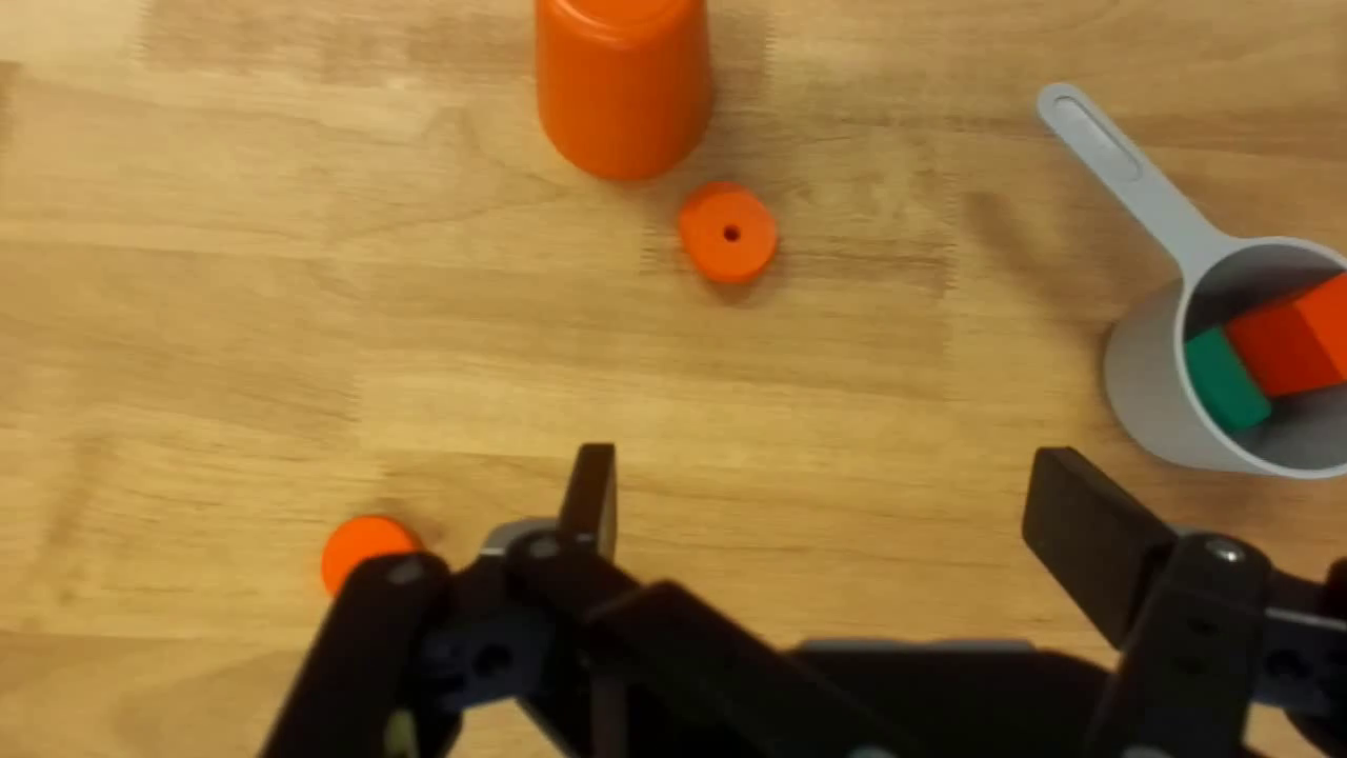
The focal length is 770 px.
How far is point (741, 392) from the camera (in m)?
0.32
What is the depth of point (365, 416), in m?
0.31
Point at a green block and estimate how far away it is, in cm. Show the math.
Location: (1224, 380)
Edges: (1194, 337), (1252, 428)
Apparent size = √((1252 - 1194)² + (428 - 337)²) = 108 px
True size ≈ 4.1 cm
Depth = focal length × true size / apparent size = 770 × 4.1 / 108 = 29.2 cm
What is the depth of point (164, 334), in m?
0.31
